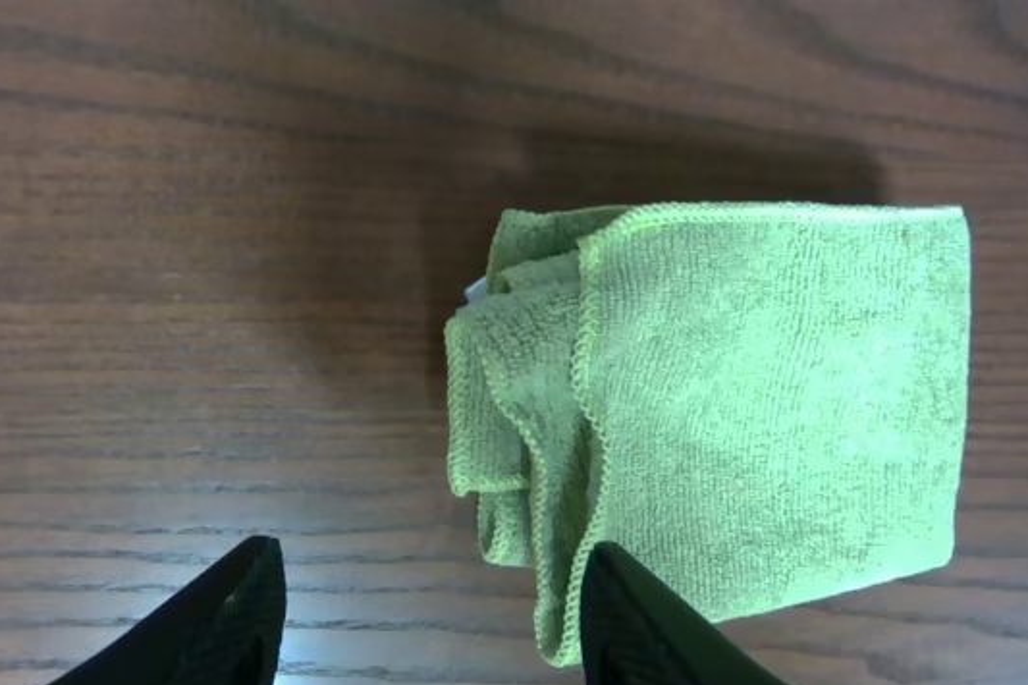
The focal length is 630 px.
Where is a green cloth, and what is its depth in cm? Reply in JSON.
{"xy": [708, 350], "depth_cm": 16.5}
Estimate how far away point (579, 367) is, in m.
0.16
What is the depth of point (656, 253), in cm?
15.8
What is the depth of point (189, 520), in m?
0.18
